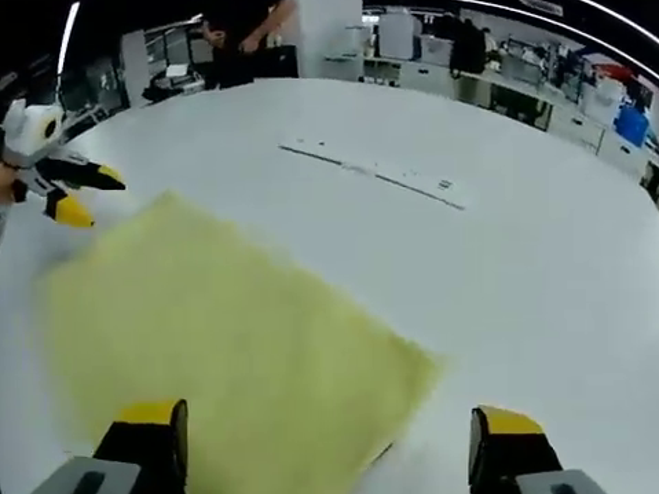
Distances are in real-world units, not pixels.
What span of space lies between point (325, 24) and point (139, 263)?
2971mm

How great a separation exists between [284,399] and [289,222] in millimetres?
180

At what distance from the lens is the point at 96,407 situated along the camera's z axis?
0.449 feet

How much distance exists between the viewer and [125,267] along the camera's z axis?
9.63 inches

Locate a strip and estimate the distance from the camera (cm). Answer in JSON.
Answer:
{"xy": [377, 169], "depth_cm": 37.2}

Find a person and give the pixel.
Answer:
[242,10]

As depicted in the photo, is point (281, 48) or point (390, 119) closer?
point (390, 119)

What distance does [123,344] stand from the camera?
18.0 cm

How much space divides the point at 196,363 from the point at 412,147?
417mm

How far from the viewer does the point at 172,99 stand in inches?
44.02

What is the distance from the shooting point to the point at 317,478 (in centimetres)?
11.6

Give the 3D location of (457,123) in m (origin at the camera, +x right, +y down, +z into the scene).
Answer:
(0.283, -0.281, 0.565)

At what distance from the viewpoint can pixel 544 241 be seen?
261 mm

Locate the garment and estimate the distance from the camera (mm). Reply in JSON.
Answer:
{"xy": [223, 347], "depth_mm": 180}

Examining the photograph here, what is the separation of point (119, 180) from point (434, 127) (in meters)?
0.55

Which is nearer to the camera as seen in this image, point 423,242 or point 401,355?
point 401,355

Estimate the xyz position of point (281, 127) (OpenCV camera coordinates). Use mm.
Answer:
(-93, -237, 534)

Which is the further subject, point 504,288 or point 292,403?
point 504,288

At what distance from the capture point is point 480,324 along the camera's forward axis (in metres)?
0.19

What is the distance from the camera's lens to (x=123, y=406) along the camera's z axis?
142 millimetres
